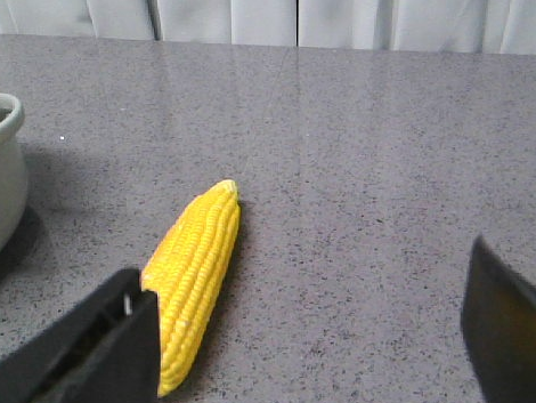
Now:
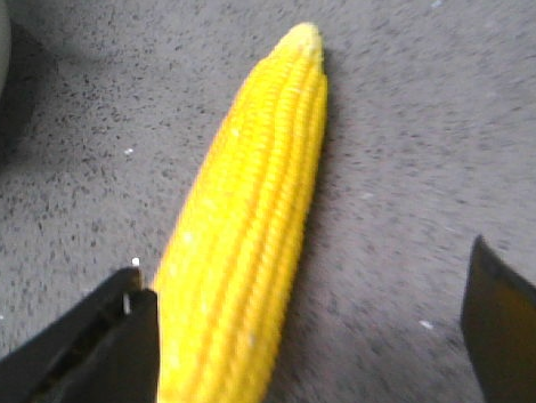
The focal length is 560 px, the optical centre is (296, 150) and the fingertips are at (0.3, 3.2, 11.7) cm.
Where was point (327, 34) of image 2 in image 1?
[243, 193]
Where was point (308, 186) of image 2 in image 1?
[224, 258]
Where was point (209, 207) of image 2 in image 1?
[161, 261]
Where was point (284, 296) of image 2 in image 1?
[206, 311]
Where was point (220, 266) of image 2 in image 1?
[168, 286]
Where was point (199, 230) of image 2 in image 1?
[154, 271]
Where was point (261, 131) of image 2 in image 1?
[197, 224]
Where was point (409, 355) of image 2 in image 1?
[286, 360]
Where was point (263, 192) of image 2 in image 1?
[196, 253]
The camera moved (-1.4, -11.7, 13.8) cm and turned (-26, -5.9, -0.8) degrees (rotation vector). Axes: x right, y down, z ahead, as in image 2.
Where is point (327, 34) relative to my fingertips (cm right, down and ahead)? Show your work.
Match in image 1: (243, 193)
Lens distortion: small
With the camera's turn undone = (243, 193) rotated by (26, 5.9, 0.8) degrees = (301, -72)
Parallax in y = -72 - 34 = -106 px
Pixels from centre = -72 - 150 = -222 px
Depth = (focal length · move down - pixels from centre · move ahead) / parallax = (560 · (-11.7) - (-222) · 13.8) / (-106) = (-6552 - (-3063.6)) / (-106) = -3488.4 / (-106) = 32.9 cm
Right of the camera = (x - centre x) · depth / focal length = (327 - 296) · 32.9 / 560 = 1.8 cm
Down from the camera = (y - centre y) · depth / focal length = (34 - 150) · 32.9 / 560 = -6.8 cm
From the fingertips = (right, down, depth) - fingertips = (1.8, -6.8, 32.9) - (0.3, 3.2, 11.7) = (1.5, -10.0, 21.2) cm
Between the fingers? no
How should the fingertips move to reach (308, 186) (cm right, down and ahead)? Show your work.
Match in image 1: (224, 258)
Lens distortion: small
With the camera's turn undone = (224, 258) rotated by (26, 5.9, 0.8) degrees = (283, -2)
Parallax in y = -2 - 186 = -188 px
Pixels from centre = -2 - 150 = -152 px
Depth = (focal length · move down - pixels from centre · move ahead) / parallax = (560 · (-11.7) - (-152) · 13.8) / (-188) = (-6552 - (-2097.6)) / (-188) = -4454.4 / (-188) = 23.7 cm
Right of the camera = (x - centre x) · depth / focal length = (308 - 296) · 23.7 / 560 = 0.5 cm
Down from the camera = (y - centre y) · depth / focal length = (186 - 150) · 23.7 / 560 = 1.5 cm
From the fingertips = (right, down, depth) - fingertips = (0.5, 1.5, 23.7) - (0.3, 3.2, 11.7) = (0.2, -1.7, 12.0) cm
Between the fingers? no
